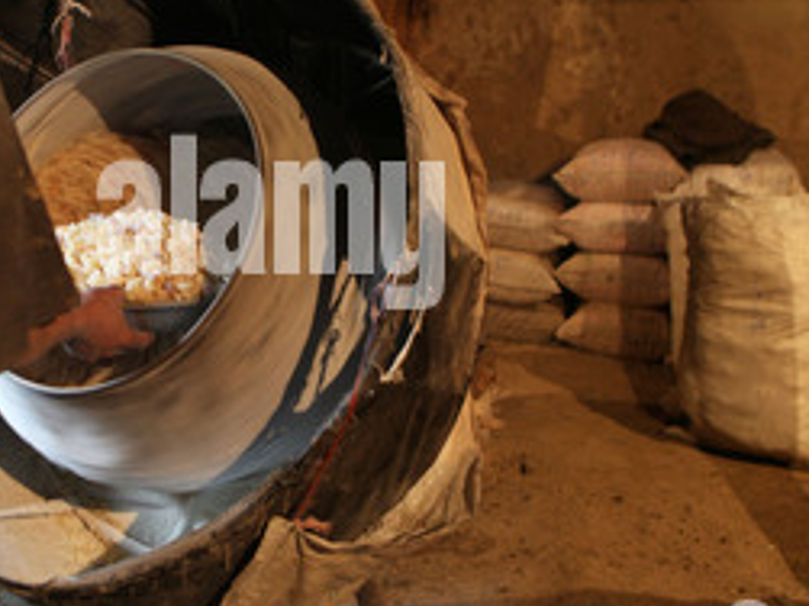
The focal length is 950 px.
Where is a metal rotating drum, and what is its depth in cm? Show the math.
Position in the image: (243, 311)
Endpoints: (159, 491), (201, 49)
Size in the image = √((201 − 159)² + (491 − 49)²) = 444 px
Real size ≈ 76.6 cm
Distance = focal length × real size ÷ size in the image = 950 × 76.6 ÷ 444 = 163.9 cm
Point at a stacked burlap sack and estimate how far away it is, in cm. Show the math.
Position in the image: (752, 307)
Endpoints: (742, 162), (765, 456)
Size in the image = √((765 − 742)² + (456 − 162)²) = 295 px
Real size ≈ 79.9 cm
Distance = focal length × real size ÷ size in the image = 950 × 79.9 ÷ 295 = 257.3 cm
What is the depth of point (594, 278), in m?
3.543
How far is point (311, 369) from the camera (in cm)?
172.4
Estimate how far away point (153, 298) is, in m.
1.731
